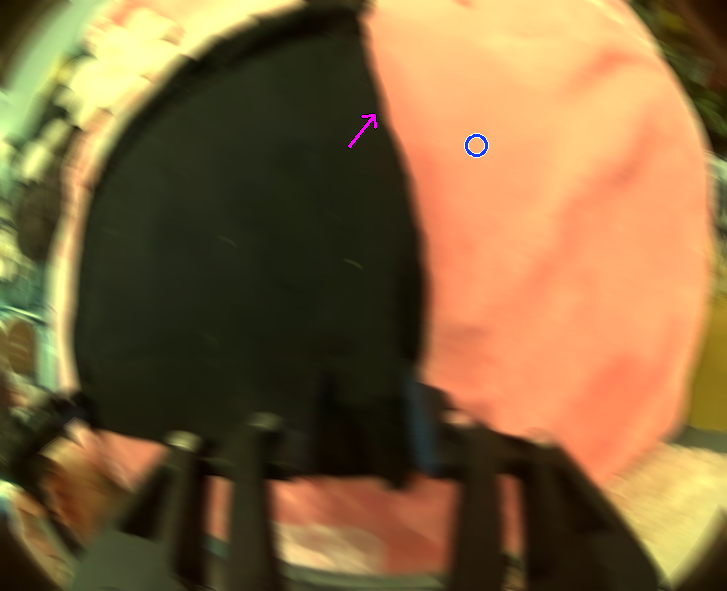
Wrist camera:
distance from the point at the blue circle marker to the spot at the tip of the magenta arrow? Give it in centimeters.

Around 6.0 cm.

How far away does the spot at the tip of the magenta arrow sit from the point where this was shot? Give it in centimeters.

About 13.3 cm.

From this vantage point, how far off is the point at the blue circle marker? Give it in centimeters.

Estimated at 13.4 cm.

